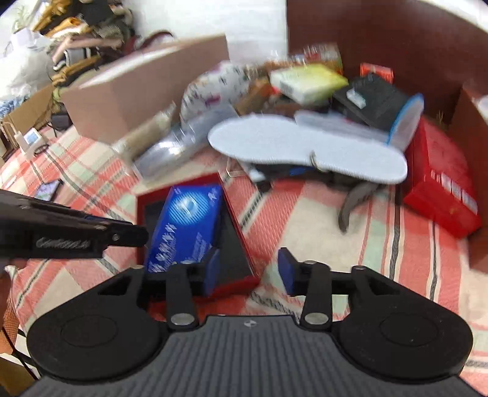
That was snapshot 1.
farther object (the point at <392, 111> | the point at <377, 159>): The point at <392, 111>.
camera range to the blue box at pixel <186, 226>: 20.1 centimeters.
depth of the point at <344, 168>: 20.0 centimeters.
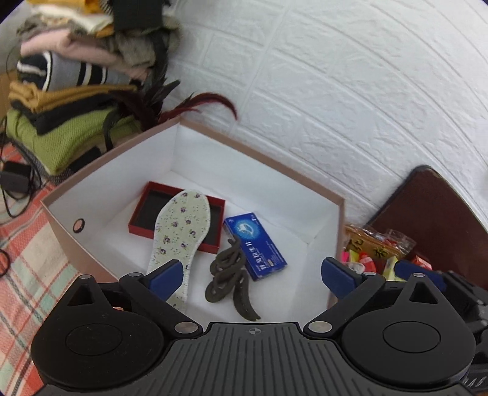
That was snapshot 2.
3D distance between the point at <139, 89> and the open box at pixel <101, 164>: 19.9 centimeters.
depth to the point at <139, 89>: 33.3 centimeters.
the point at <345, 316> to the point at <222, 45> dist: 40.4 centimeters.
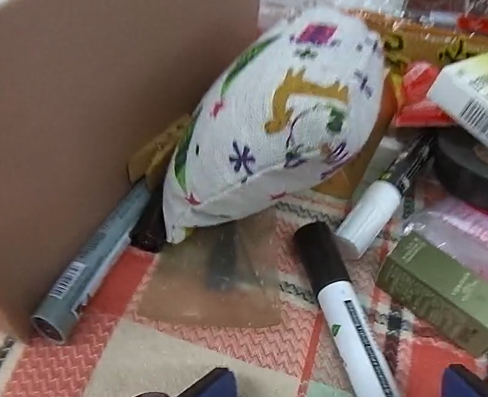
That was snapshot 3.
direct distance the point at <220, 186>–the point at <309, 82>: 4.8 centimeters.
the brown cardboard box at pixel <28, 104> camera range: 13.2 centimeters.
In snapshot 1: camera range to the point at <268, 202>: 23.9 centimeters.
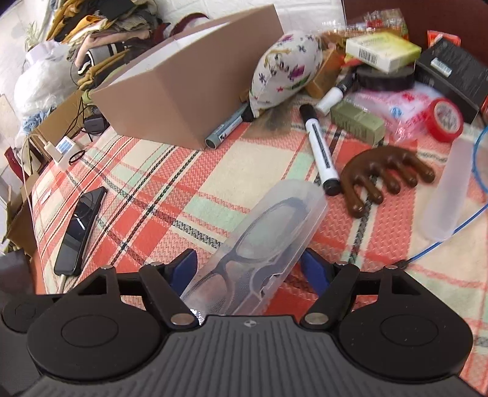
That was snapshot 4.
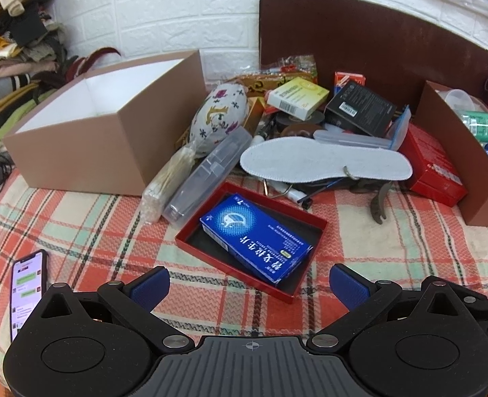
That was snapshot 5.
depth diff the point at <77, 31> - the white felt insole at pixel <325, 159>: 12.6 centimeters.
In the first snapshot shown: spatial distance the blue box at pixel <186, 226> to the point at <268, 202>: 8.8 centimeters.
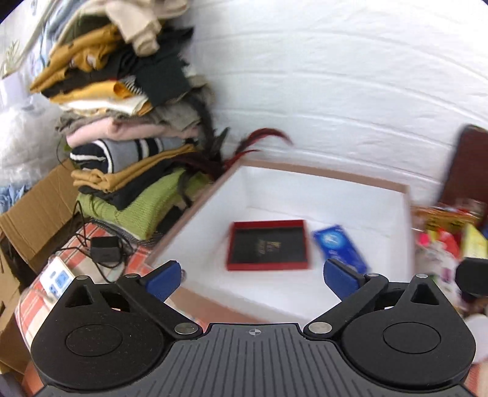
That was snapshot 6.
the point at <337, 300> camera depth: 30.5 centimeters.
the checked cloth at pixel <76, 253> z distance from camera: 40.6 centimeters.
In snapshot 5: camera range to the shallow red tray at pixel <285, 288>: 22.8 centimeters.
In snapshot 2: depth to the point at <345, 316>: 6.3 centimeters.
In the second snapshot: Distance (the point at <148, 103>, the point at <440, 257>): 65.8 centimeters.
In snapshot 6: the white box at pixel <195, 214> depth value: 32.5 centimeters.
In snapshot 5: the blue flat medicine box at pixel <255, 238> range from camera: 25.3 centimeters.
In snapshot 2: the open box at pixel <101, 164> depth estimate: 22.2 centimeters.
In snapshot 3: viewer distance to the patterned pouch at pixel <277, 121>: 13.3 centimeters.
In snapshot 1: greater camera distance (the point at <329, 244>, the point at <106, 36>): The point at <106, 36>.
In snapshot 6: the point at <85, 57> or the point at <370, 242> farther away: The point at <370, 242>.
